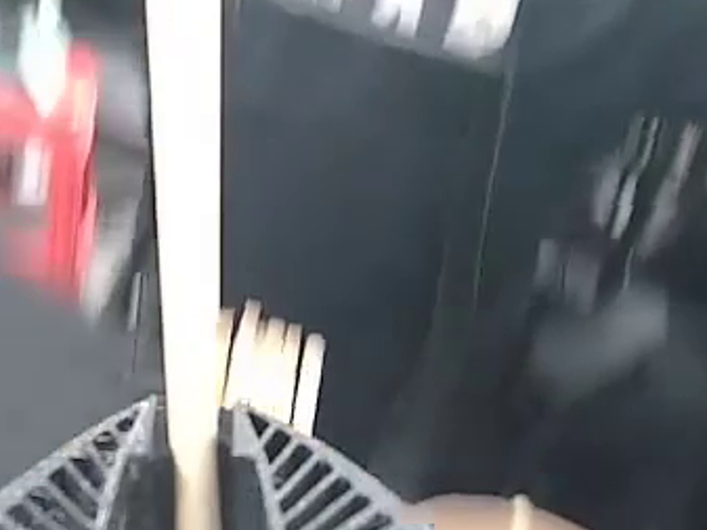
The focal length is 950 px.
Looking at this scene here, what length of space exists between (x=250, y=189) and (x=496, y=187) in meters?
0.178

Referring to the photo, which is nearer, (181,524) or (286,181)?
(181,524)

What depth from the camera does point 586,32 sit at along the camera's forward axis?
62.1 cm

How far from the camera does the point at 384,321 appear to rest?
2.384ft

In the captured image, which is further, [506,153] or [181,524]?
[506,153]

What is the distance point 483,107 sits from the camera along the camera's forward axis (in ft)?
2.134

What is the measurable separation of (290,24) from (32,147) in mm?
990

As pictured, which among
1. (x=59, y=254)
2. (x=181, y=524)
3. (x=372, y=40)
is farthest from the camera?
(x=59, y=254)

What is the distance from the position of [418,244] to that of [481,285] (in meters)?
0.055

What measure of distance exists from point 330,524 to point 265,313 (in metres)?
0.644

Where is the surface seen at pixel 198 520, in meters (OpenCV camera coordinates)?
(-0.021, 0.035, 0.128)

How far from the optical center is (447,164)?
2.195 ft

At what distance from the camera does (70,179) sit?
60.80 inches

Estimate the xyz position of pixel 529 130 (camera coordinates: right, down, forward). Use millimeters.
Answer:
(117, -90, 654)

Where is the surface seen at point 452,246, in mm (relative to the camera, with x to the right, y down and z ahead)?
(70, -14, 693)

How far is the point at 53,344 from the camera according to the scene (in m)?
0.509

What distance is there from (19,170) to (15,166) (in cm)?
1.1

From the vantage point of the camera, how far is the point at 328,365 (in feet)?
2.455

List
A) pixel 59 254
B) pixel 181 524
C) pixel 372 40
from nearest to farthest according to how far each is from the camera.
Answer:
pixel 181 524, pixel 372 40, pixel 59 254

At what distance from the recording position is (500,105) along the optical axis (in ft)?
2.123

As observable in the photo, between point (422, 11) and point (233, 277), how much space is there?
24.6 cm

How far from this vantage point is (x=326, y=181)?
2.261 feet
